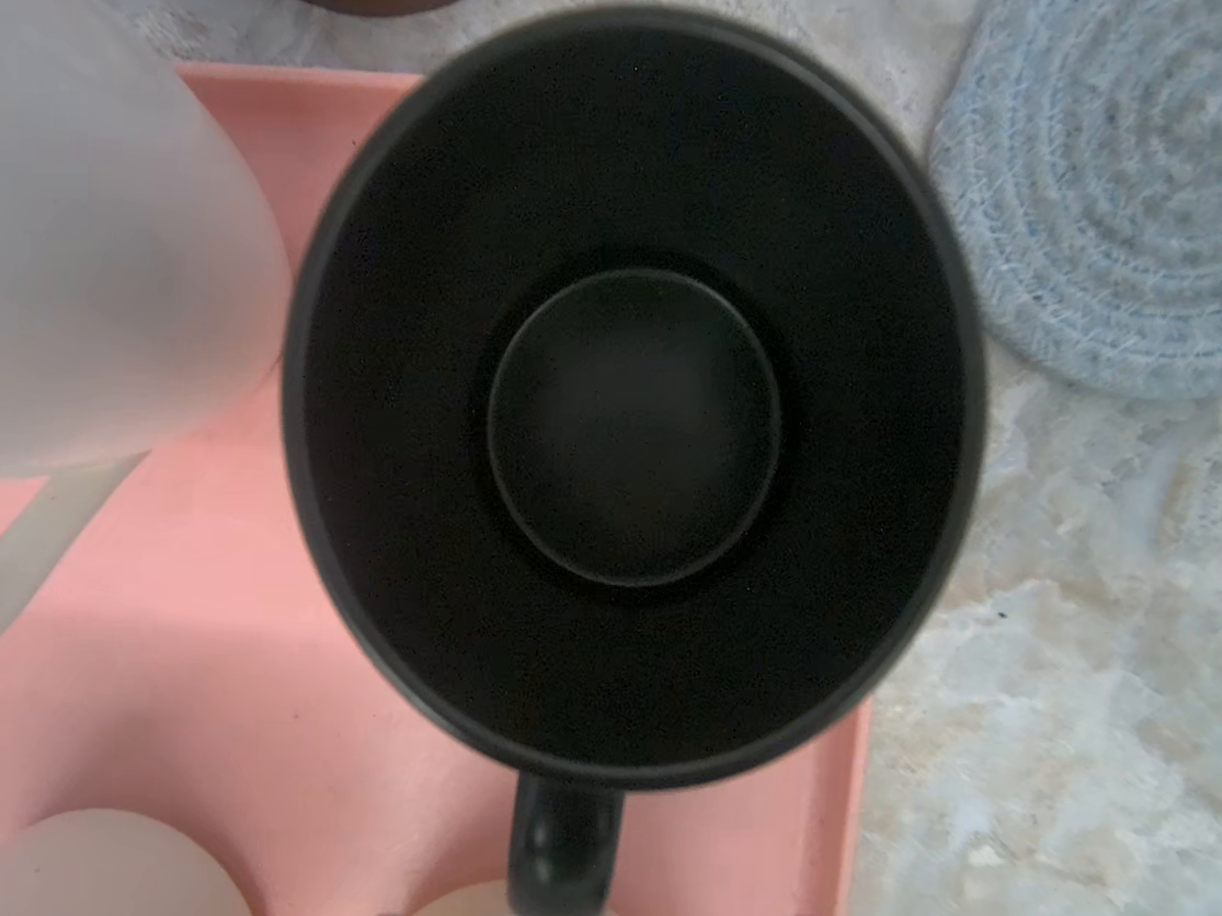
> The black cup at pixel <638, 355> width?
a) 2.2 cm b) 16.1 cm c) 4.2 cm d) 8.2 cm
d) 8.2 cm
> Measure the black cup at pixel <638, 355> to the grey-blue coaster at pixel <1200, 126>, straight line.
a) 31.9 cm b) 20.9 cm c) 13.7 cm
c) 13.7 cm
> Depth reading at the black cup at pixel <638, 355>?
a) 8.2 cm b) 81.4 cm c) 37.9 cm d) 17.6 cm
d) 17.6 cm
